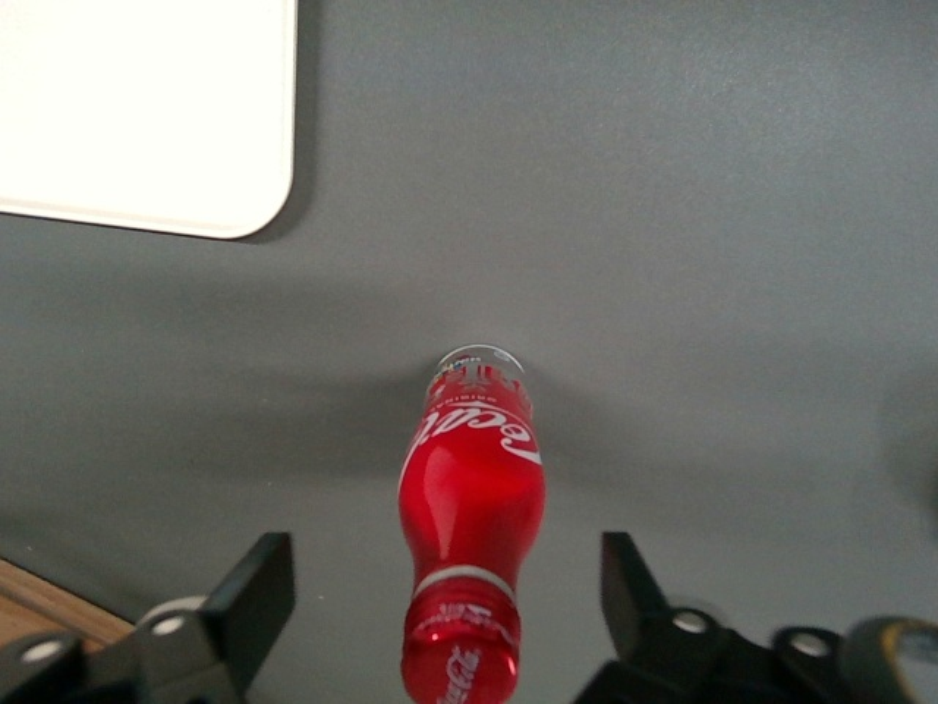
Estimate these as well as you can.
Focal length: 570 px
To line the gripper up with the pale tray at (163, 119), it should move 13.5 centimeters left and 14.6 centimeters up.
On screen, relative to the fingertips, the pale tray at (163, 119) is higher.
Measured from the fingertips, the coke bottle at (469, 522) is 1.0 centimeters away.
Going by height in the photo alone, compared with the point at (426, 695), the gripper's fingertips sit higher.
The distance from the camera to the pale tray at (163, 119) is 25.8 centimeters.
